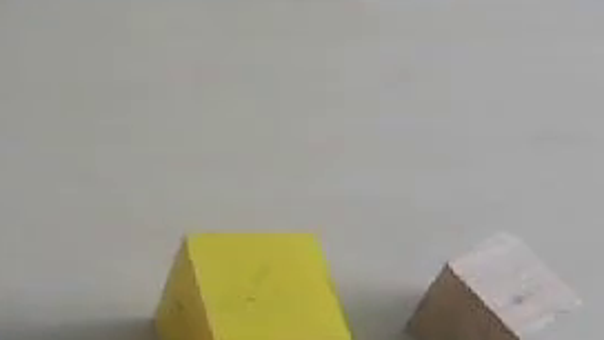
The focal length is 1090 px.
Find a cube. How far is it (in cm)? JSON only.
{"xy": [249, 307], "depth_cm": 43.5}
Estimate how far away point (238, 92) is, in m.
0.63
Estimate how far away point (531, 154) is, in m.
0.67
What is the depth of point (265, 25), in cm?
68.4
